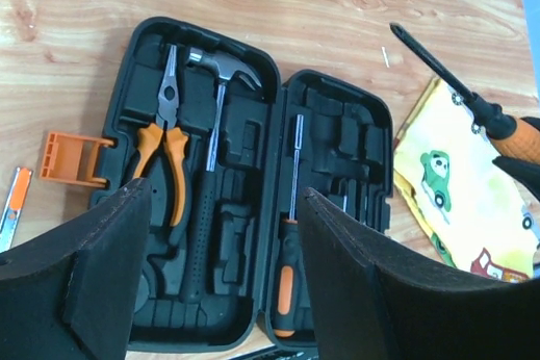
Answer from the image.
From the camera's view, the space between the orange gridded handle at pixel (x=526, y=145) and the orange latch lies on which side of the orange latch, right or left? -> right
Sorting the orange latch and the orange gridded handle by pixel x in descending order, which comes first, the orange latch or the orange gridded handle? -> the orange gridded handle
